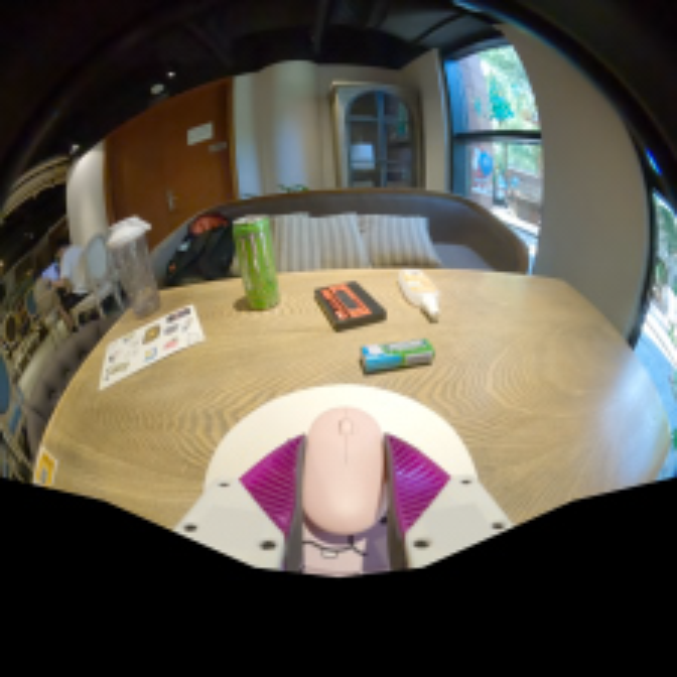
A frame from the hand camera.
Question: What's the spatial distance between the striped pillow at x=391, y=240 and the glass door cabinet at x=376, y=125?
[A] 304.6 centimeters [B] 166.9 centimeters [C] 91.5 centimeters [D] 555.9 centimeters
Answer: [B]

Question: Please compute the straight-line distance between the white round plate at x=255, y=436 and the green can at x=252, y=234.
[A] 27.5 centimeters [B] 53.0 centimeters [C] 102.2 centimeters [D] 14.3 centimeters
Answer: [A]

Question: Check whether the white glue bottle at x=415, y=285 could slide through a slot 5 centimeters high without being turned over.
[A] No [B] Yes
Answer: [B]

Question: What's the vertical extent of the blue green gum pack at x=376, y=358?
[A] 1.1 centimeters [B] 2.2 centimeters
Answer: [B]

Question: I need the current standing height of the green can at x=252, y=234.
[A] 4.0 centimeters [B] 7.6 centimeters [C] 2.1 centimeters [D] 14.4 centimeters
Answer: [D]

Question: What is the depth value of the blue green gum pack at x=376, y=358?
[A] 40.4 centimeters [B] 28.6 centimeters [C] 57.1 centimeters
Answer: [B]

